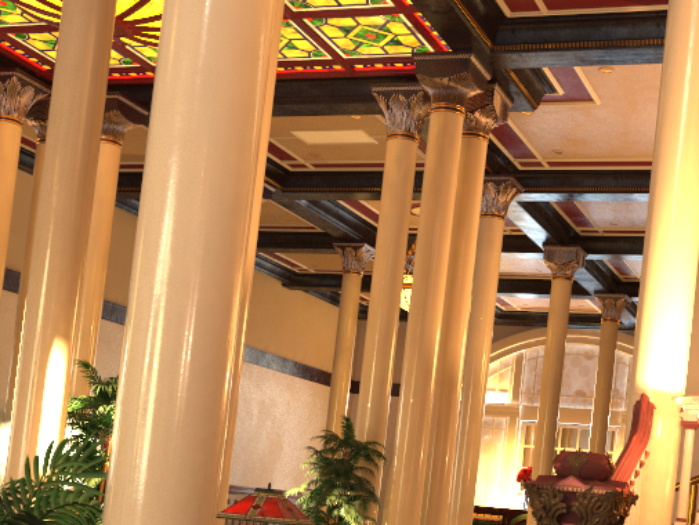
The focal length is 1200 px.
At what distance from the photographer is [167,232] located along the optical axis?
12.6 ft

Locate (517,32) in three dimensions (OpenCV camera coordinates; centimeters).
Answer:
(168, -228, 1250)

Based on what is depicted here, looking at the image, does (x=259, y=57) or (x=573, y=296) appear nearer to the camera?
(x=259, y=57)

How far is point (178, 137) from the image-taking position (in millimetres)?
3883

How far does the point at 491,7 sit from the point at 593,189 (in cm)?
555

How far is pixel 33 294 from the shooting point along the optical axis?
832 cm

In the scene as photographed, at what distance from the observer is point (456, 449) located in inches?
643

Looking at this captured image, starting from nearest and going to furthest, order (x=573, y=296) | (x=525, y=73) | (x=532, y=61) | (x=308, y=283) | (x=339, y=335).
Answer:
(x=532, y=61) < (x=525, y=73) < (x=339, y=335) < (x=573, y=296) < (x=308, y=283)

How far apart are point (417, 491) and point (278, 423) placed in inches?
622

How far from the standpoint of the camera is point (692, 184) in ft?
24.7

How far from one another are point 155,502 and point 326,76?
37.2 ft

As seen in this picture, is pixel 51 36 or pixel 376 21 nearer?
pixel 376 21

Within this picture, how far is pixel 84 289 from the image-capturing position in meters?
15.1

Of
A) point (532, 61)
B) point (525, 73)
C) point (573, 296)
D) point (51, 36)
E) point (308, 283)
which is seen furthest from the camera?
point (308, 283)

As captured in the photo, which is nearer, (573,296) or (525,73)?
(525,73)

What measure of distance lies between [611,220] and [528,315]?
9.48 m

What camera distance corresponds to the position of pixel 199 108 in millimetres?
3893

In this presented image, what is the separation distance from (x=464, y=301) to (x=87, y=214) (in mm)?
5592

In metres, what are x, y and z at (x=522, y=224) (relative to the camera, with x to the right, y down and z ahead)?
(2.78, -0.60, 19.42)

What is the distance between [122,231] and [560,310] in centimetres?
793

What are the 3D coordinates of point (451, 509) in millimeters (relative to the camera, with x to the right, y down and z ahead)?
(1431, 3360, 16154)

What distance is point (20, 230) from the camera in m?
19.8

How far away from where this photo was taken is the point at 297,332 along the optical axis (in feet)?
93.2
